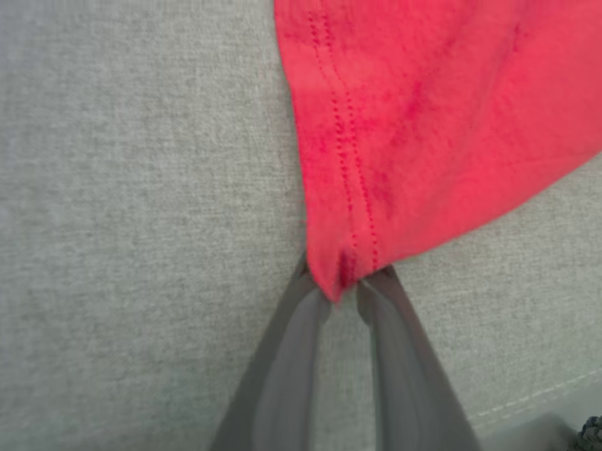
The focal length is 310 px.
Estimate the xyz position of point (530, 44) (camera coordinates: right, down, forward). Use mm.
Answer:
(95, -76, 113)

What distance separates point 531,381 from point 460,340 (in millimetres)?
39

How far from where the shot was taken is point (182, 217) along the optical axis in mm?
91

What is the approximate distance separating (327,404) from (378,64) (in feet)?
0.382

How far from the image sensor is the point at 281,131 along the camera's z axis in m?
0.100

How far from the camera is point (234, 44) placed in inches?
4.03

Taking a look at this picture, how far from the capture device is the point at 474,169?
0.345ft

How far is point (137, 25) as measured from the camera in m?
0.100

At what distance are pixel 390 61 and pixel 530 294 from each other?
102 mm

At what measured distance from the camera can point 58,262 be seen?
0.086 meters

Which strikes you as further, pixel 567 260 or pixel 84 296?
pixel 567 260

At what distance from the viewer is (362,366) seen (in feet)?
0.310

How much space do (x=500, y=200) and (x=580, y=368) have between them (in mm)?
80

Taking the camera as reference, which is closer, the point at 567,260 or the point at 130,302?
the point at 130,302

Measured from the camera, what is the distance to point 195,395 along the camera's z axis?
87mm

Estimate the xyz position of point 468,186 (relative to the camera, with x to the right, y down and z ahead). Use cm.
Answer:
(6.0, -1.4, 10.3)

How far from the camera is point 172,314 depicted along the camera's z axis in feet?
0.289

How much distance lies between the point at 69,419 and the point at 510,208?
5.94 inches

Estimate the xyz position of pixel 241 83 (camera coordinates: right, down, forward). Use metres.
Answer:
(-0.019, -0.046, 0.100)

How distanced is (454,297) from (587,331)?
2.63 inches
